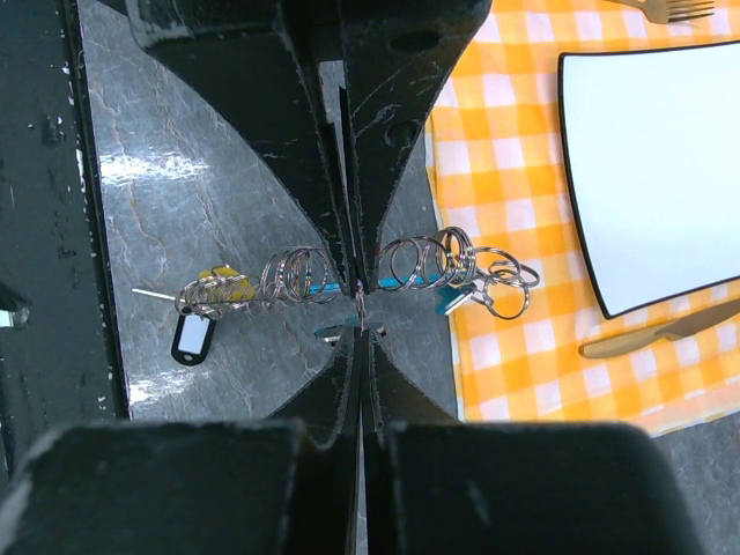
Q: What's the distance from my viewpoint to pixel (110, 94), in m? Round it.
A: roughly 0.28 m
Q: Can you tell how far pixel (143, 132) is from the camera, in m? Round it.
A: roughly 0.29 m
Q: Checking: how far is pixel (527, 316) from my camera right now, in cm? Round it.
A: roughly 36 cm
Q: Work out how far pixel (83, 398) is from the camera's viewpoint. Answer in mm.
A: roughly 276 mm
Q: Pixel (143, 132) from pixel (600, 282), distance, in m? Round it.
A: roughly 0.36 m
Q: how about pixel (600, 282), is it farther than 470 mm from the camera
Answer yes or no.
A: no
